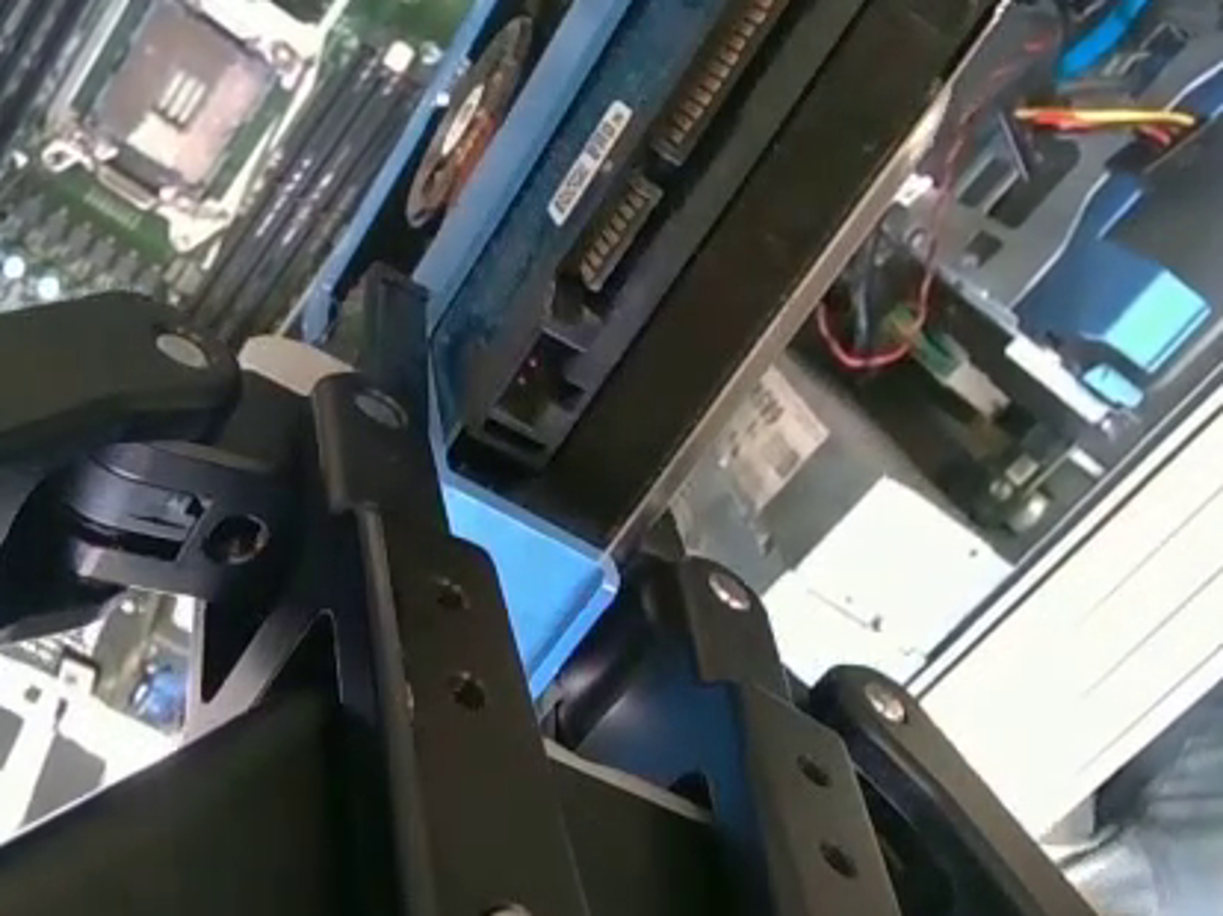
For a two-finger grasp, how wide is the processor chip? 49 mm
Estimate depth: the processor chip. 448 mm
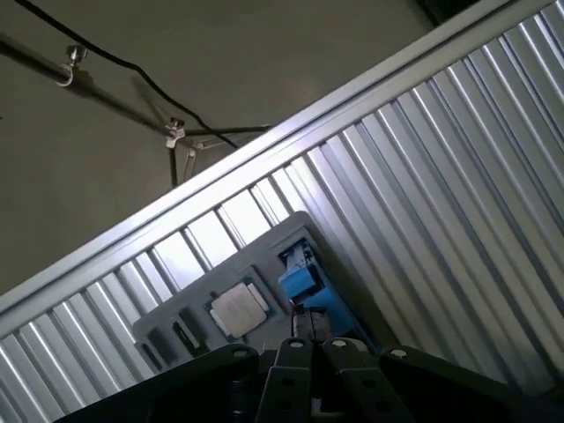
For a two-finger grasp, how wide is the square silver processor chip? 50 mm
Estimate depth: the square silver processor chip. 325 mm
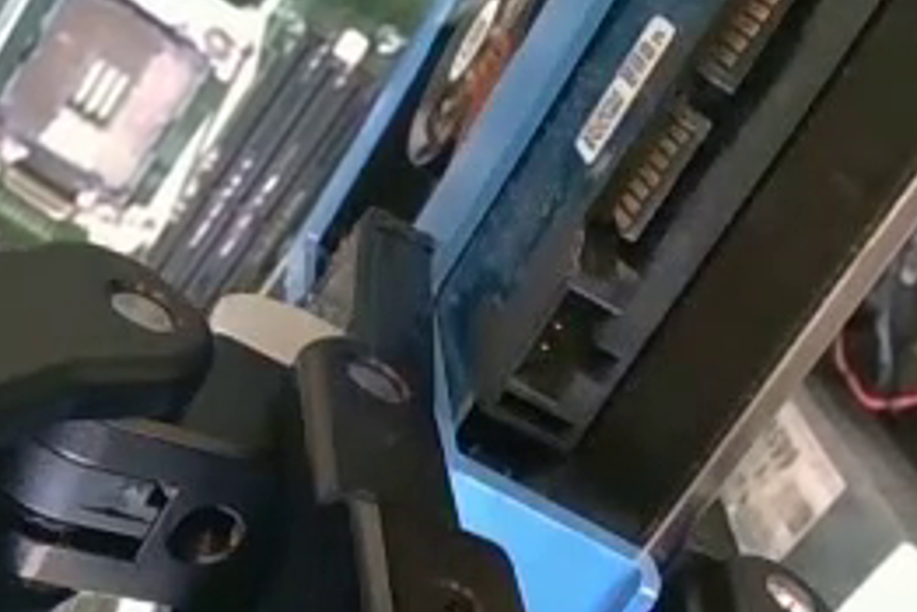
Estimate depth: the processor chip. 460 mm
